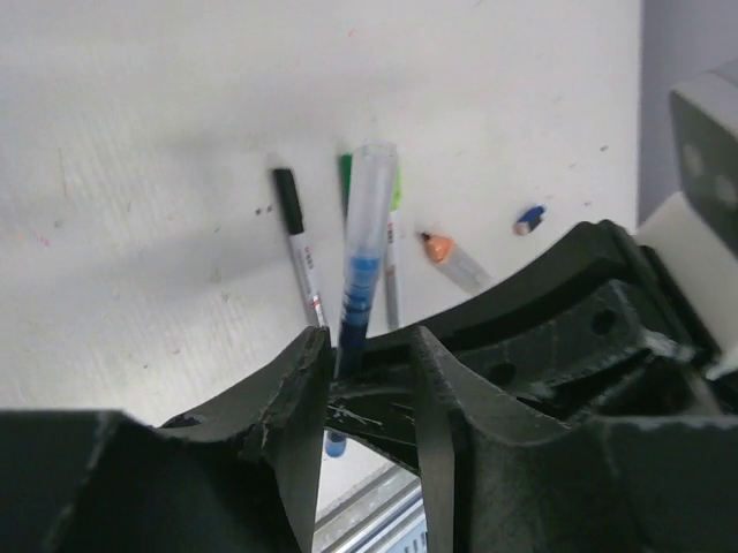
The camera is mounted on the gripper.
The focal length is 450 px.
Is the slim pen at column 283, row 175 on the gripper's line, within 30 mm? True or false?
False
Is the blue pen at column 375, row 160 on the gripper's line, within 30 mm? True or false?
False
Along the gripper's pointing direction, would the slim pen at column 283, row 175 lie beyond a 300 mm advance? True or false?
False
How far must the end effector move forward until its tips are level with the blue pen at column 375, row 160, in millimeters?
Roughly 12 mm.
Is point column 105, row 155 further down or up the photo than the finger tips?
Up.
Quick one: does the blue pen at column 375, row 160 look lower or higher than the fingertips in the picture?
Higher.
